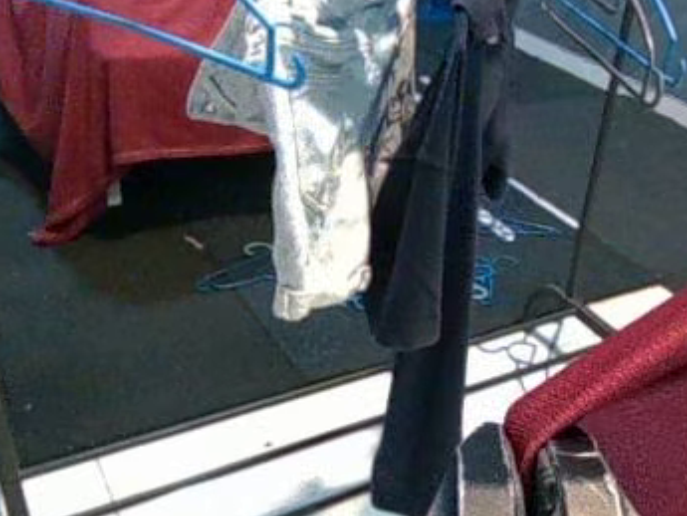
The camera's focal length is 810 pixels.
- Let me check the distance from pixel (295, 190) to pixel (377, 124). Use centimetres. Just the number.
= 9.9
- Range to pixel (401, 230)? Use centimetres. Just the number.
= 75.9
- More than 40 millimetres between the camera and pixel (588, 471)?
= Yes
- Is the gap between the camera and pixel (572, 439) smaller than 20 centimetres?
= Yes
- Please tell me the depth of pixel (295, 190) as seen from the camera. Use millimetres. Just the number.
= 690
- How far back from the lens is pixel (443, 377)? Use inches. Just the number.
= 33.3
